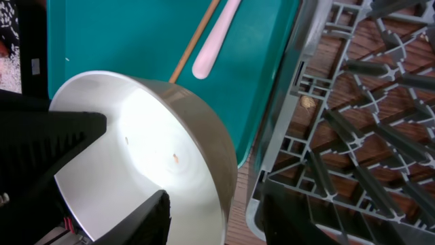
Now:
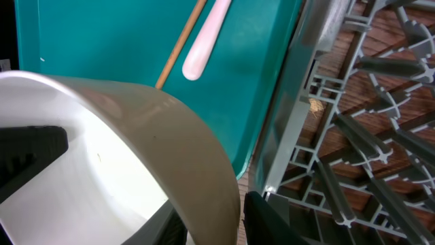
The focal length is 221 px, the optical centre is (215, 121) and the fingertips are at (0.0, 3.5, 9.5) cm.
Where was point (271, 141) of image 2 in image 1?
[268, 132]
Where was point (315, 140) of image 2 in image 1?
[308, 133]
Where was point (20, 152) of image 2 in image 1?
[77, 130]
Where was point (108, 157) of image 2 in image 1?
[135, 137]
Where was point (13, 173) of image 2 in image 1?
[71, 146]
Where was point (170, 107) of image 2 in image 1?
[189, 96]
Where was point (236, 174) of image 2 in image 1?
[238, 163]
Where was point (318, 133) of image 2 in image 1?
[310, 126]
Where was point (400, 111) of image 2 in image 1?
[380, 107]
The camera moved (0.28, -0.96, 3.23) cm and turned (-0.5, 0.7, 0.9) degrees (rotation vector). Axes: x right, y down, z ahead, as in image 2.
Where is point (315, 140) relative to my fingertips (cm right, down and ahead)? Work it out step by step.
Match in image 1: (308, 133)
Lens distortion: small
Without the rotation = (308, 133) rotated by (0.5, -0.7, -0.9) degrees = (305, 130)
Disparity in x = 305 − 315 = -10 px
Pixels from centre = 305 − 215 = 90 px
Depth = (focal length × move right − pixels from centre × move ahead) / disparity = (221 × 0.28 − 90 × 3.23) / (-10) = (61.88 − 290.7) / (-10) = -228.82 / (-10) = 22.9 cm
Right of the camera = (x − centre x) × depth / focal length = (315 − 215) × 22.9 / 221 = 10.4 cm
Down from the camera = (y − centre y) × depth / focal length = (140 − 121) × 22.9 / 221 = 2.0 cm
Offset = (right, down, depth) − fingertips = (10.4, 2.0, 22.9) − (0.0, 3.5, 9.5) = (10.4, -1.5, 13.4) cm
If I closed now, would that point be between the fingertips? no
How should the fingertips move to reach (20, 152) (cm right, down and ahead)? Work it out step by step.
Match in image 1: (77, 130)
Lens distortion: small
Without the rotation = (77, 130) rotated by (0.5, -0.7, -0.9) degrees = (73, 130)
Disparity in x = 73 − 20 = 53 px
Pixels from centre = 73 − 215 = -142 px
Depth = (focal length × move right − pixels from centre × move ahead) / disparity = (221 × 0.28 − (-142) × 3.23) / 53 = (61.88 − (-458.66)) / 53 = 520.54 / 53 = 9.8 cm
Right of the camera = (x − centre x) × depth / focal length = (20 − 215) × 9.8 / 221 = -8.6 cm
Down from the camera = (y − centre y) × depth / focal length = (152 − 121) × 9.8 / 221 = 1.4 cm
Offset = (right, down, depth) − fingertips = (-8.6, 1.4, 9.8) − (0.0, 3.5, 9.5) = (-8.6, -2.1, 0.3) cm
If I closed now, would that point be between the fingertips? no
